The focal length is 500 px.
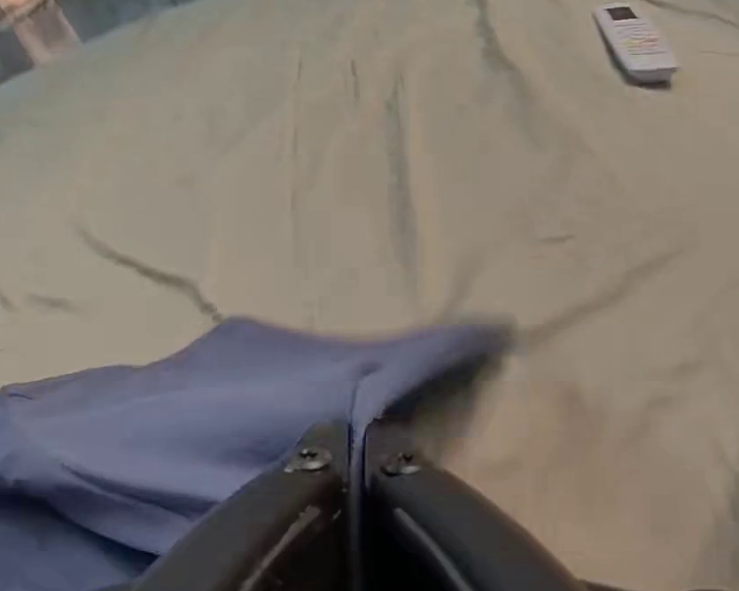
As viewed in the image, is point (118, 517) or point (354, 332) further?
point (354, 332)

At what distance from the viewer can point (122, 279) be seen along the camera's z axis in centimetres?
36.3

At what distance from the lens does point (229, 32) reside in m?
0.627

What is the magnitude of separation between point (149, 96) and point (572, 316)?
55.5 cm

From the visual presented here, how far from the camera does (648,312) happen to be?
24.7 centimetres

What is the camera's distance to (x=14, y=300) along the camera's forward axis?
0.380 metres

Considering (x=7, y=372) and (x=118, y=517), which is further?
(x=7, y=372)

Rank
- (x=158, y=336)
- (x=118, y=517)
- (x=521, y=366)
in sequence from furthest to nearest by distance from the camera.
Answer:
(x=158, y=336) → (x=521, y=366) → (x=118, y=517)

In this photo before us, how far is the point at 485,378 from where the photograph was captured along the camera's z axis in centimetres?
25.2

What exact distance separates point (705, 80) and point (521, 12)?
217mm

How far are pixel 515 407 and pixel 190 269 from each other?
242mm

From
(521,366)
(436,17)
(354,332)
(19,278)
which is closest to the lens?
(521,366)

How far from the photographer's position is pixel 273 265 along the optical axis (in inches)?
13.19

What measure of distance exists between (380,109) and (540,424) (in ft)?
0.977

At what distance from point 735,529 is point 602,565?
0.199 feet

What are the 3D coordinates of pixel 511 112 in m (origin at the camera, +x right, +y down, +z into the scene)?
(0.114, -0.142, 0.369)

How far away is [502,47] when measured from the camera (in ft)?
1.405

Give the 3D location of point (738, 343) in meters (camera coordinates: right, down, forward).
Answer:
(0.193, 0.033, 0.220)

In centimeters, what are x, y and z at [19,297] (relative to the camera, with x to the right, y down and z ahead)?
(-31.2, 1.3, 38.2)

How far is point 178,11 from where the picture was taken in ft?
2.571

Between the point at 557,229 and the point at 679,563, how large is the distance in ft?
0.654

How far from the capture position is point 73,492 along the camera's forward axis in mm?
210

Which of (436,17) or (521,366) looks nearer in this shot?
(521,366)
